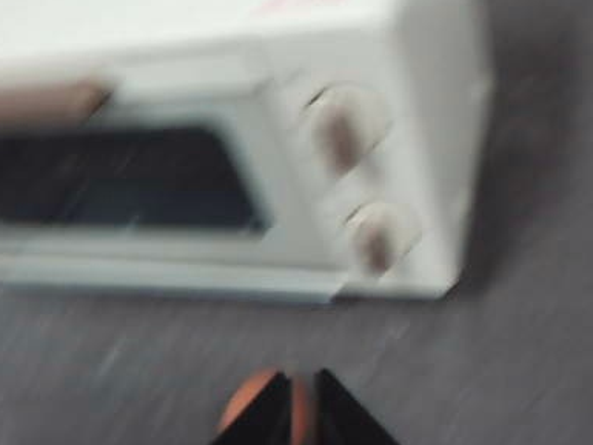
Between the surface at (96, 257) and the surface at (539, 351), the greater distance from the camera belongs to the surface at (96, 257).
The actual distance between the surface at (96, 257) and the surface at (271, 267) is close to 141 millimetres.
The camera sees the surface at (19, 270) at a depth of 525 millimetres.
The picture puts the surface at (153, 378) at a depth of 442 millimetres.
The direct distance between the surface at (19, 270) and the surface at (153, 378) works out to 157 millimetres.
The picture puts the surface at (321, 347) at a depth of 422 millimetres.
